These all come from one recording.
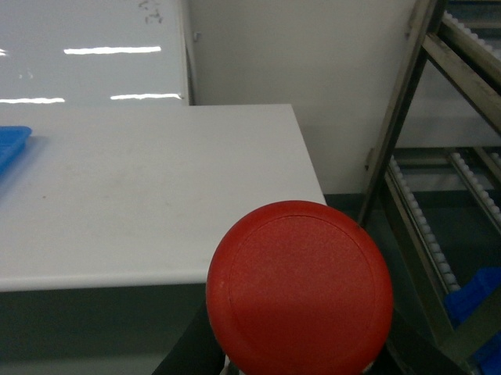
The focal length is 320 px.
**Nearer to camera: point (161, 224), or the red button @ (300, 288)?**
the red button @ (300, 288)

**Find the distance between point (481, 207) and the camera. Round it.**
114 cm

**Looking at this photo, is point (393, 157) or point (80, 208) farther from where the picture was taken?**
point (393, 157)

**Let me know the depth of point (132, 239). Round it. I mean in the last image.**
45 cm

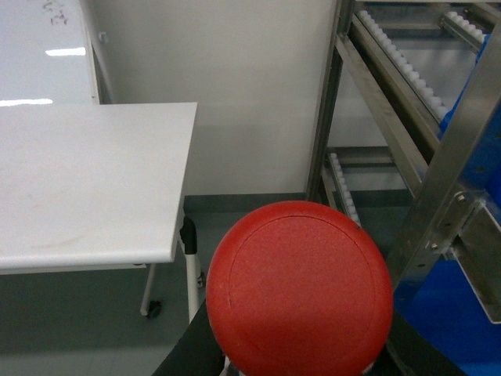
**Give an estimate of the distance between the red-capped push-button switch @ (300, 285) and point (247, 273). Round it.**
1 cm

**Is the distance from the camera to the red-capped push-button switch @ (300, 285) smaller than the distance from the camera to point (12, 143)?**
yep

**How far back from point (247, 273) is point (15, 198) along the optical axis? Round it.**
46 cm

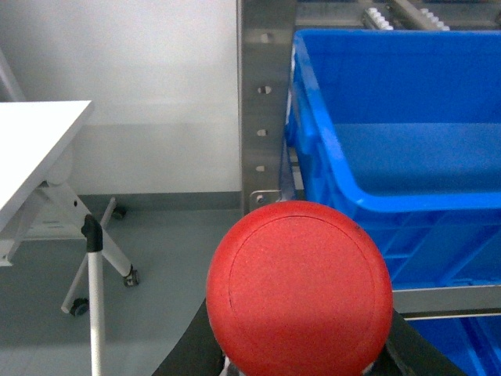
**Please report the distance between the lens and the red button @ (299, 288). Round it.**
6 cm

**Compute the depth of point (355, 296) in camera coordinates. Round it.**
6 cm

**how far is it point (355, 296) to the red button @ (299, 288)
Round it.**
1 cm

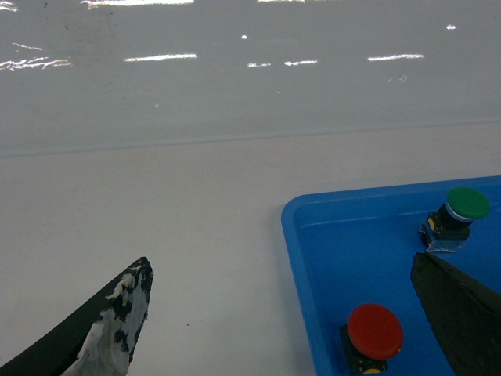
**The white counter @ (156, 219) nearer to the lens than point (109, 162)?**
yep

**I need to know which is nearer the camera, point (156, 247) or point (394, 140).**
point (156, 247)

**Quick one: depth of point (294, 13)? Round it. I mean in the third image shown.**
27 cm

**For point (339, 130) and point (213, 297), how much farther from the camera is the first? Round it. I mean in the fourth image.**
20 cm

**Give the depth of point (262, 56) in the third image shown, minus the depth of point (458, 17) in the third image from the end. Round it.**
-69 cm

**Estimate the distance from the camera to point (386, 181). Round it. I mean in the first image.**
117 cm

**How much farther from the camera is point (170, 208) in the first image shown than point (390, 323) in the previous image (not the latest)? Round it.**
43 cm

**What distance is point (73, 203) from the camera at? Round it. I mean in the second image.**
52 cm

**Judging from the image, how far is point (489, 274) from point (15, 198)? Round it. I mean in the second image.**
72 cm

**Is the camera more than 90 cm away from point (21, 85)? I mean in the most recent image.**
nope

